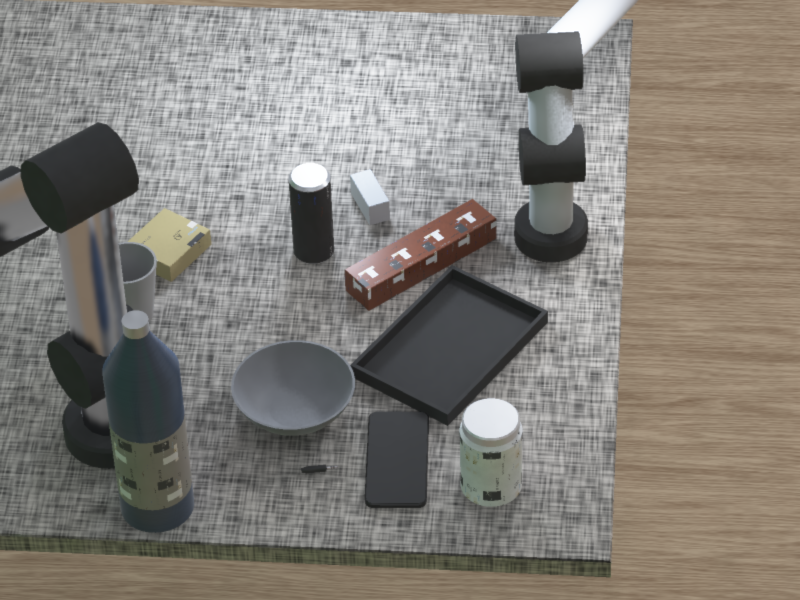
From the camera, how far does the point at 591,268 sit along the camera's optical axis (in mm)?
3878

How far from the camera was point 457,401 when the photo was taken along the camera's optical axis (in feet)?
12.095

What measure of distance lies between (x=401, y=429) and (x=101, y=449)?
36.4 cm

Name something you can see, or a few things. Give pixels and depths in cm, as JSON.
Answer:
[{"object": "tray", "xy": [449, 344], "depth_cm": 378.2}, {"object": "bowl", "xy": [293, 387], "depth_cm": 373.3}]

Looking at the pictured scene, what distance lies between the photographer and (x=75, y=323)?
3.518 metres

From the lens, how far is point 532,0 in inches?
220.08

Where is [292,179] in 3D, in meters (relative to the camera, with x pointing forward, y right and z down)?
(3.814, -0.136, -0.152)

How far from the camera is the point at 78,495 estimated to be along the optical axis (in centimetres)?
362.0

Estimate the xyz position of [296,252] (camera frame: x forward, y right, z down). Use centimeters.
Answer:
(389.2, -13.3, -6.1)

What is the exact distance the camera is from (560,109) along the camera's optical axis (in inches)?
148.36

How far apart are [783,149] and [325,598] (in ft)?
4.171

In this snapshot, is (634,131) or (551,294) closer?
(551,294)

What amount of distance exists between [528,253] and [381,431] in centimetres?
36.0

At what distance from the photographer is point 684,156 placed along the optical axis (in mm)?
5270

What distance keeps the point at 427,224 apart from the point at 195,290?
31.0cm

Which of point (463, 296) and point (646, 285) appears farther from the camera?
point (646, 285)

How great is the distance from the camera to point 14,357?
378.9 centimetres

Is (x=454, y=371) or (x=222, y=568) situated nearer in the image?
(x=454, y=371)
